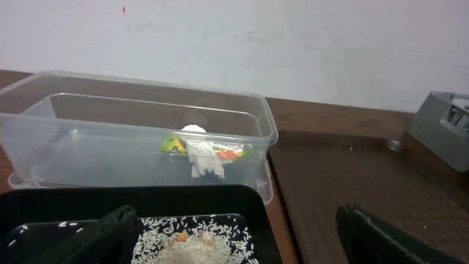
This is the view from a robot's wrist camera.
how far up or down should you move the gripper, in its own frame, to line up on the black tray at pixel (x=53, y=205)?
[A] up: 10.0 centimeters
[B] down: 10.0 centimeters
[B]
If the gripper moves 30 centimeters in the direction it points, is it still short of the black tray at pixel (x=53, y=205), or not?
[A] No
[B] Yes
[A]
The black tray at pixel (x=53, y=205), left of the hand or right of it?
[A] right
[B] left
[B]
